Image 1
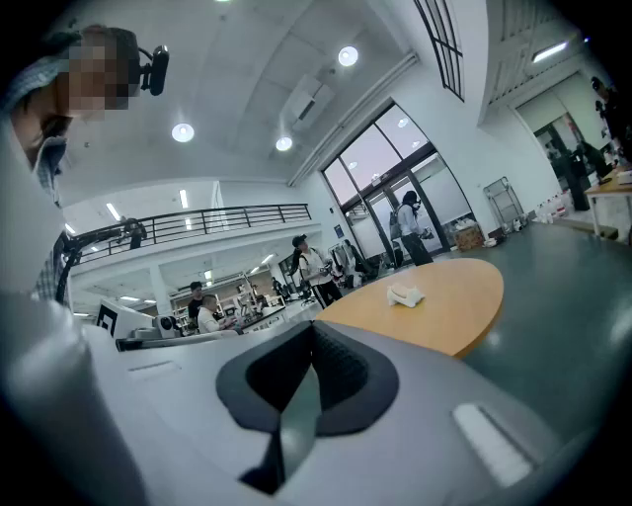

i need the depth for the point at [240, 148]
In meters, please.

3.43 m.

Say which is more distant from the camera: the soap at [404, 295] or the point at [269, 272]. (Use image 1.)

The point at [269, 272].

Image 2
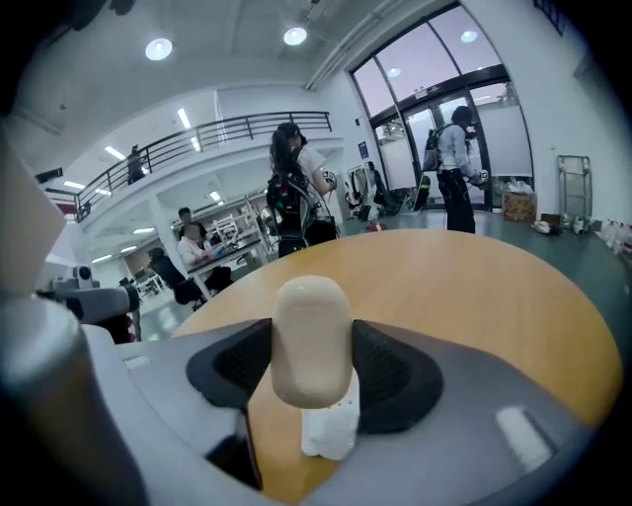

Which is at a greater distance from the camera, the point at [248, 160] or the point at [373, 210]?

The point at [373, 210].

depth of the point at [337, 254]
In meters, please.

0.54 m.

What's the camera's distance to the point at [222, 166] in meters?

2.42 m.

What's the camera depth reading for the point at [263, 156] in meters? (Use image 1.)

4.06 m.

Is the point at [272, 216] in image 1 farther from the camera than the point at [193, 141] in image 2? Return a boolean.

True

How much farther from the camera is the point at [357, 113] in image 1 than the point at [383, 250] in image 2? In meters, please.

2.54 m.

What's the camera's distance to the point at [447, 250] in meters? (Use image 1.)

2.68 m.

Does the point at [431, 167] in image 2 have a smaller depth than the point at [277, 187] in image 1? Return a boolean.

True

